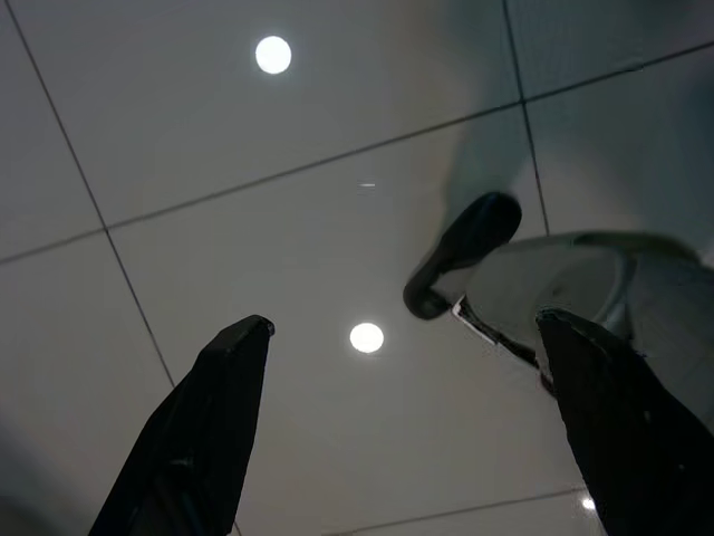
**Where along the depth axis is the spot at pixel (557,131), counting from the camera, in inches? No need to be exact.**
22 inches

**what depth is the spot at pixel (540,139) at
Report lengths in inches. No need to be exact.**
22 inches

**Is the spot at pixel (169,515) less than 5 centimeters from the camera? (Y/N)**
N

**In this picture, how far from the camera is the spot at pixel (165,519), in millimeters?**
64 millimeters

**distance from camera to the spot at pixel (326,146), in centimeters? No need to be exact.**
58 centimeters

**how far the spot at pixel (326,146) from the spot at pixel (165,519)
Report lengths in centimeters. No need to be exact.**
55 centimeters

